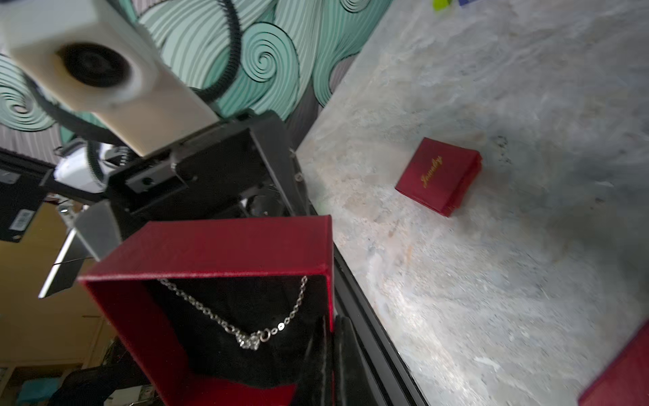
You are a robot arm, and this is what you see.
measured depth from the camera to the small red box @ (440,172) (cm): 30.7
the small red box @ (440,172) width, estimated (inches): 3.3
